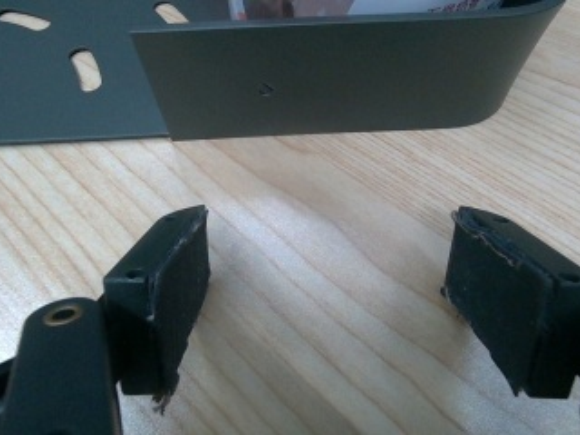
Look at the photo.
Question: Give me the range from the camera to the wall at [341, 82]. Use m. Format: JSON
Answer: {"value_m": 0.114}

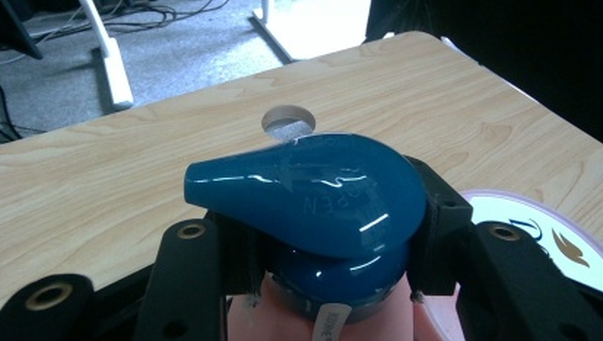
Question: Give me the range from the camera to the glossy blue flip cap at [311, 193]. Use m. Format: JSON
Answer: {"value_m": 0.069}

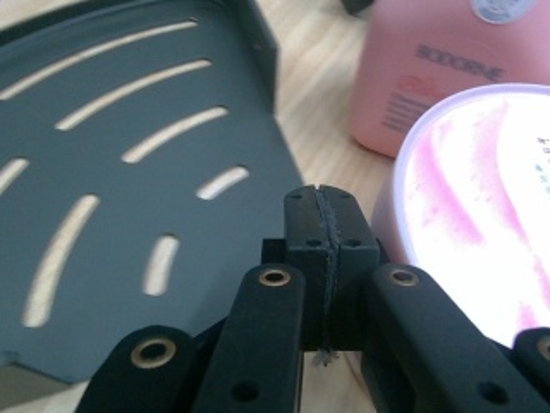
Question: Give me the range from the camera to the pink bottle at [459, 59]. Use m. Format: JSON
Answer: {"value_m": 0.131}

